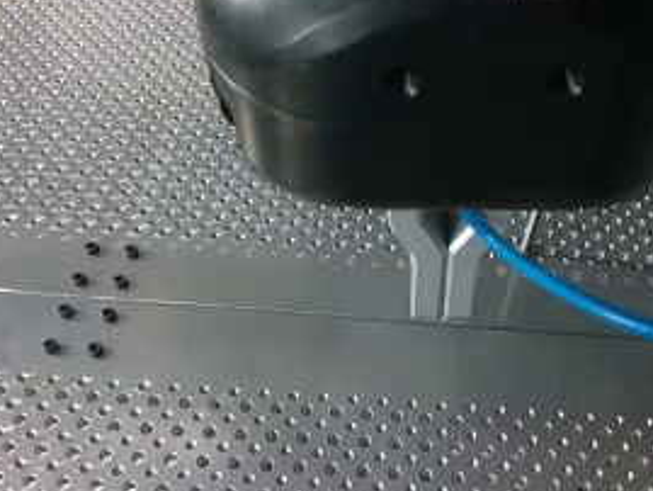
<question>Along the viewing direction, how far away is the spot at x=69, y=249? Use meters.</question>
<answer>0.586 m</answer>
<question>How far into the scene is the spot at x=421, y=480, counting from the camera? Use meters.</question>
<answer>0.457 m</answer>
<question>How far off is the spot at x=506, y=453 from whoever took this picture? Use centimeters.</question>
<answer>46.7 cm</answer>
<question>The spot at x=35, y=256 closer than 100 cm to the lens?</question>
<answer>yep</answer>
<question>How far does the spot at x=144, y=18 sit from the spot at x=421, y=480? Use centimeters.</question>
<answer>57.4 cm</answer>
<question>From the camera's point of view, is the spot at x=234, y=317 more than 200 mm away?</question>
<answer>yep</answer>
